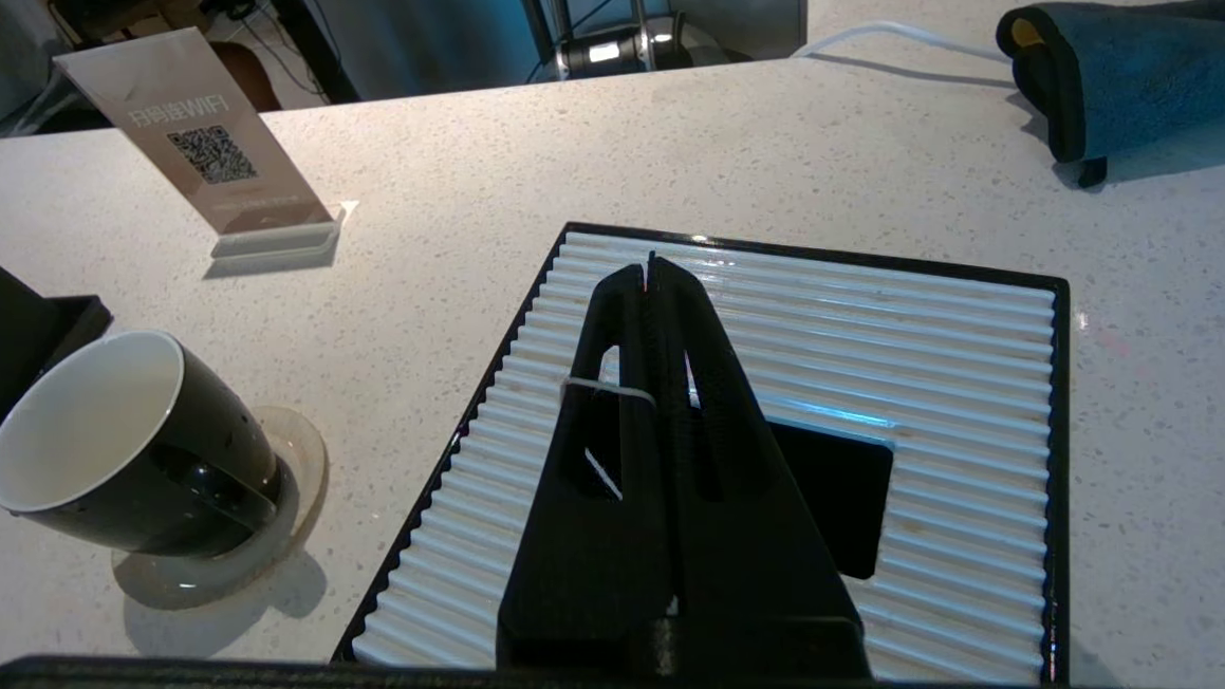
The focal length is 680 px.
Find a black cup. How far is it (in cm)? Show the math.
Pixel: (159, 449)
Endpoints: (111, 546), (178, 343)
Apparent size = √((178 − 111)² + (546 − 343)²) = 214 px
Real size ≈ 9.2 cm
Distance = focal length × real size ÷ apparent size = 680 × 9.2 ÷ 214 = 29.2 cm
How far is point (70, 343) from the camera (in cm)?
46.1
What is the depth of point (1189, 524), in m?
0.25
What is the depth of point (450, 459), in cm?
16.8
